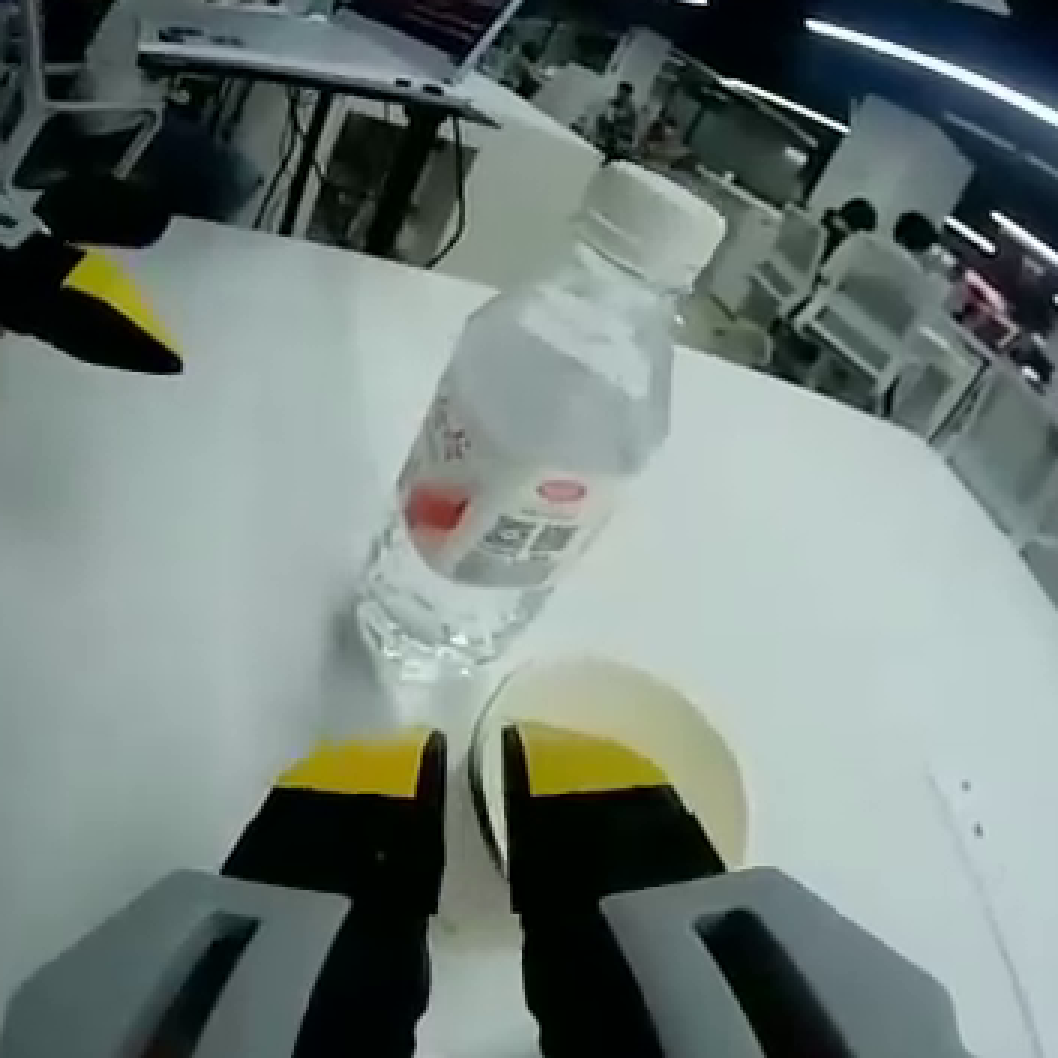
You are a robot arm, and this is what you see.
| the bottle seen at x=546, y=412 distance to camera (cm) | 15 |
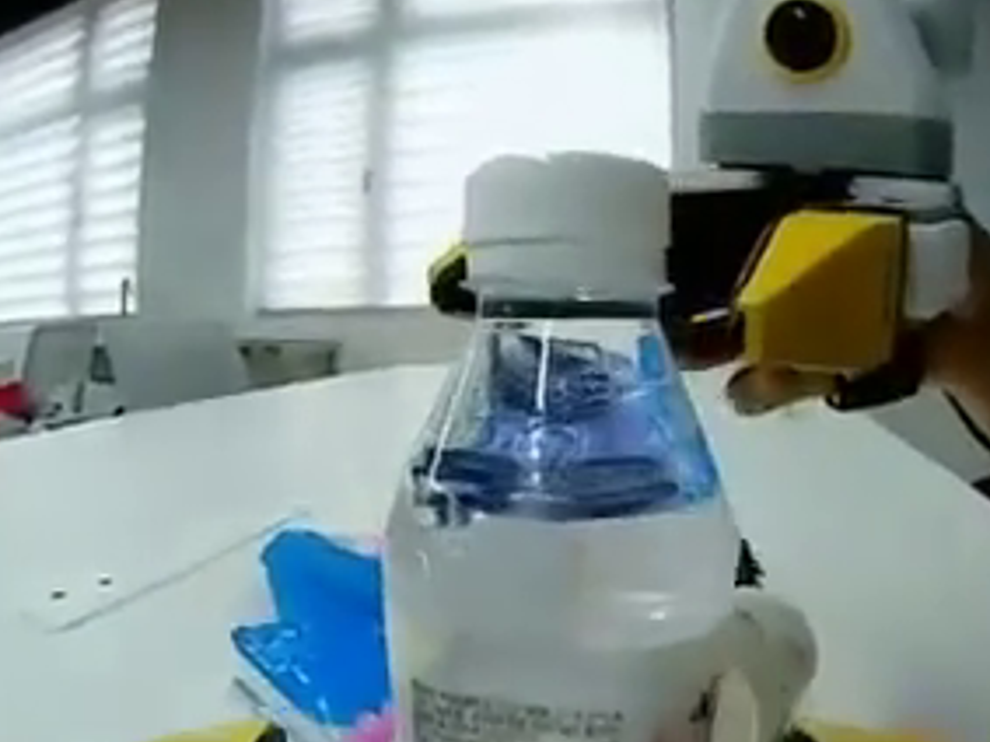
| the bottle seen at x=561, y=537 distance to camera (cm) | 9 |
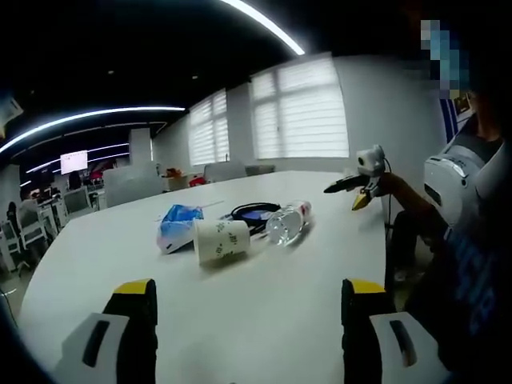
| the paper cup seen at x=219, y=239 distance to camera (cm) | 24 |
